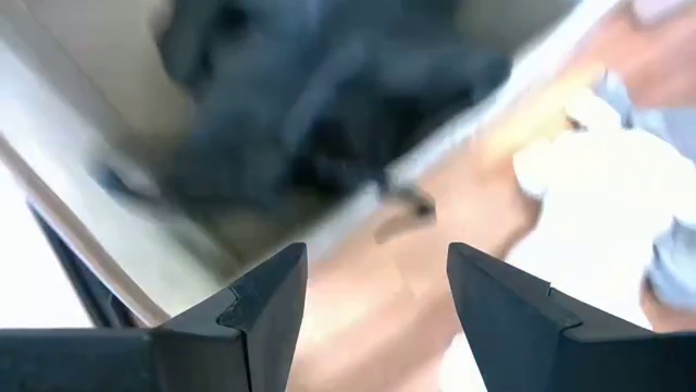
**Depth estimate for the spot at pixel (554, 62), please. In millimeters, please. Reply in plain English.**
In this image, the depth of the spot at pixel (554, 62) is roughly 382 mm.

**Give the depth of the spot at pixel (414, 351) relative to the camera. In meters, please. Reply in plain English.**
Measured from the camera, the spot at pixel (414, 351) is 0.344 m away.

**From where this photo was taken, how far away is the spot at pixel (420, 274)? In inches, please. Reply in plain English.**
Seen from the camera, the spot at pixel (420, 274) lies at a depth of 13.8 in.

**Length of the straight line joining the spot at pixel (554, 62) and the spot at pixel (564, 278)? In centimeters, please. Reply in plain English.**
The 3D distance between the spot at pixel (554, 62) and the spot at pixel (564, 278) comes to 23.1 cm.

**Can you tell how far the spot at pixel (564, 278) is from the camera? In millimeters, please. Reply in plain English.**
Seen from the camera, the spot at pixel (564, 278) lies at a depth of 358 mm.

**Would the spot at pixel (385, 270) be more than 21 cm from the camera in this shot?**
yes

